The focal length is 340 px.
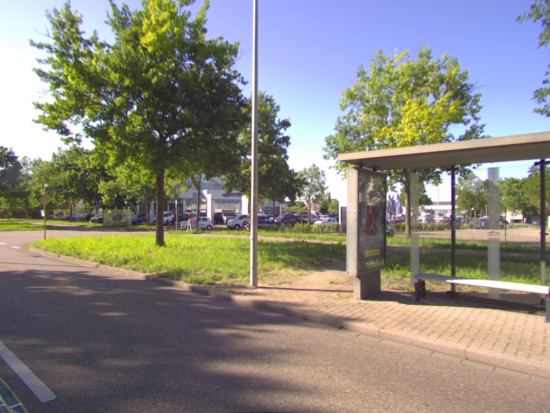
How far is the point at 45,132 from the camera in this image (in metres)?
11.5

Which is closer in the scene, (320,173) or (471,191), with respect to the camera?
(320,173)

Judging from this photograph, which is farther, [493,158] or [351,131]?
[351,131]

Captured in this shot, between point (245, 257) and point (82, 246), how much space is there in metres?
7.40

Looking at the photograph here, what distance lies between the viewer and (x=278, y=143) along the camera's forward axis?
25044 mm

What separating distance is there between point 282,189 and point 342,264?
48.1ft

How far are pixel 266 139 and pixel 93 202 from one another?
26783mm

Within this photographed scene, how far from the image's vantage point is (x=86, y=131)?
35.5 ft

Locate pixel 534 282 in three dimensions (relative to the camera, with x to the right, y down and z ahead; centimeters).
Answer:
(513, 146, 704)

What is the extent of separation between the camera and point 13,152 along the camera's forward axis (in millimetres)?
40323

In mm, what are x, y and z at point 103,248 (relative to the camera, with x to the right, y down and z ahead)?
(-6660, 1586, 13077)

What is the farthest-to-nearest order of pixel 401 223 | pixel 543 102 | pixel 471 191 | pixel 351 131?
pixel 471 191 → pixel 401 223 → pixel 351 131 → pixel 543 102

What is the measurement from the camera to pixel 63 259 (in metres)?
11.8

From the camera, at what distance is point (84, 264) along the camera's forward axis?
1057cm

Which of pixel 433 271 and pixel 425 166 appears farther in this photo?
pixel 433 271

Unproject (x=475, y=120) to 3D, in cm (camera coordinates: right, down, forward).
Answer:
(1064, -444, 1876)

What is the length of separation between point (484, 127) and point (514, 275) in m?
9.77

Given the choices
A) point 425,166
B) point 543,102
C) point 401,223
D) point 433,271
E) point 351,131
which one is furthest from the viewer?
point 401,223

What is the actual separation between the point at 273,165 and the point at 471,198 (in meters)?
38.4

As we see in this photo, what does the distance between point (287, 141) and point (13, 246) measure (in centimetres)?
1804

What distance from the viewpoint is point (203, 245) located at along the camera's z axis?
49.0 feet

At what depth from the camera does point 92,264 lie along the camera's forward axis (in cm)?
1024

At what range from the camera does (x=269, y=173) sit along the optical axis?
2390cm
